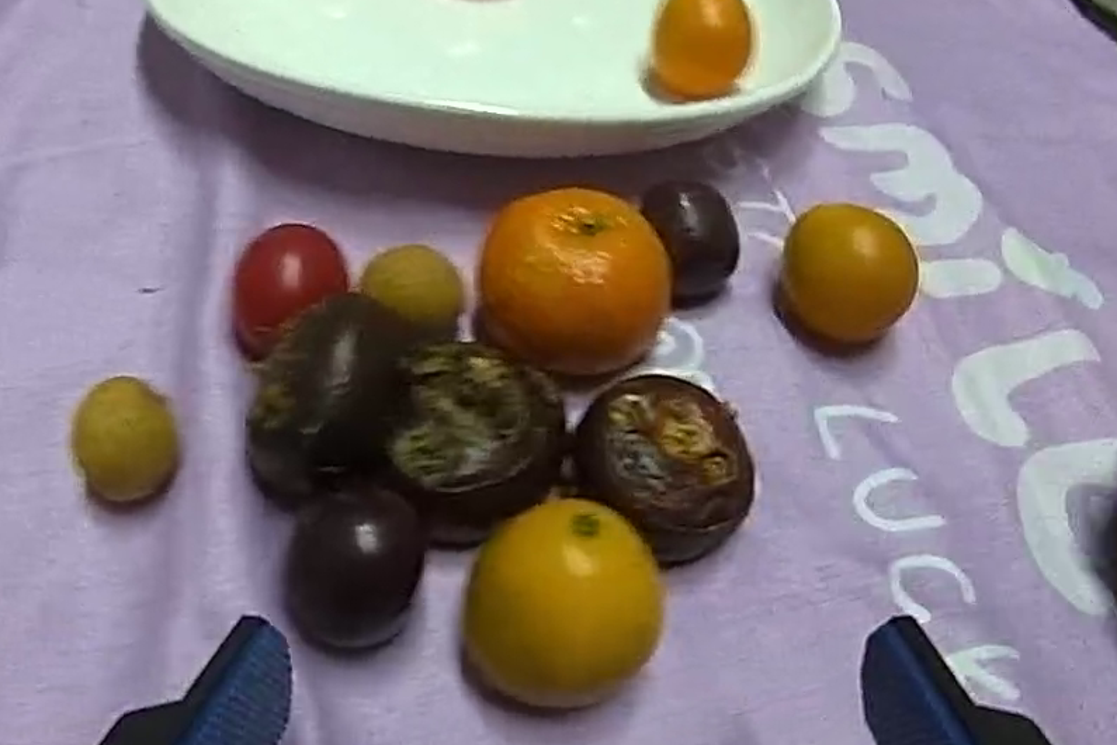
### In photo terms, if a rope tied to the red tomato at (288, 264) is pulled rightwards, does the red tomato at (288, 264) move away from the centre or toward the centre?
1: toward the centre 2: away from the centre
1

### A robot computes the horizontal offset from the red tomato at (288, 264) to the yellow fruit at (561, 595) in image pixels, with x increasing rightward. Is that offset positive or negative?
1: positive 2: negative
1

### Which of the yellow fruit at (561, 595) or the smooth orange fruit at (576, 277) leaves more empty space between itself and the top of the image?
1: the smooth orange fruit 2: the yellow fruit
2

